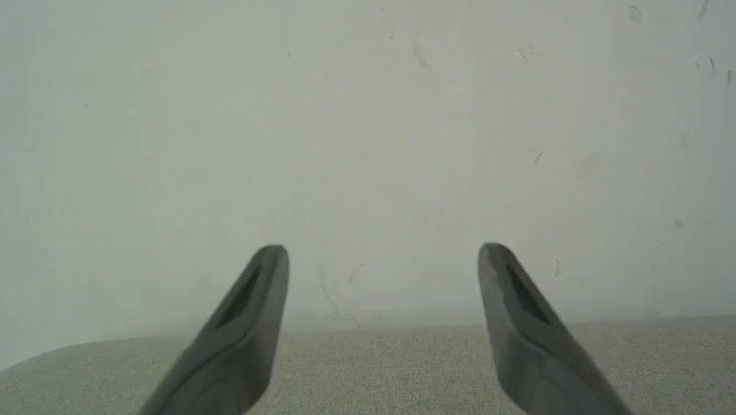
- i need the depth for point x=501, y=2
A rough figure will do. Reply in plain English.
- Approximately 42 centimetres.
- Now find how far point x=546, y=60 is from point x=224, y=155. A rough figure will do. Reply in plain English.
- Roughly 33 centimetres.
- What's the depth to point x=7, y=139? A rough figure will do. Reply in plain English.
- Looks like 49 centimetres.
- Is point x=199, y=190 farther from the camera than point x=546, y=60? (yes/no)
- Yes.
- Distance of point x=440, y=140 from camera < 20 centimetres? (yes/no)
- No.
- From where this photo was taken, how far away is point x=224, y=155? A rough figure will do. Reply in plain English.
- 49 centimetres.
